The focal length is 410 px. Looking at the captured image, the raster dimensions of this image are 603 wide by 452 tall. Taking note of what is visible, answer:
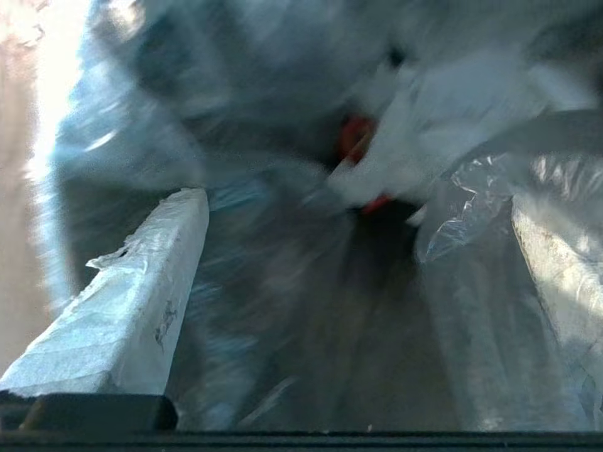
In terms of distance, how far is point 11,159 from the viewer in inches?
20.36

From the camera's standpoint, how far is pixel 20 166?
0.515m

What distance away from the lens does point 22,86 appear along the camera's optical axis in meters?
0.474

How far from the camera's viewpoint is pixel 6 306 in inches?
24.28

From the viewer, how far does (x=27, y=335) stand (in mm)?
623

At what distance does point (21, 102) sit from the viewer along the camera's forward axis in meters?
0.481

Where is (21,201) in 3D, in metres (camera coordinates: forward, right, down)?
(0.534, -0.357, -0.031)

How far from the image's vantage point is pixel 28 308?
0.601 metres

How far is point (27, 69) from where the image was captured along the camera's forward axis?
463 millimetres

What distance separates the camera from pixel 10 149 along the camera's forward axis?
0.512 metres
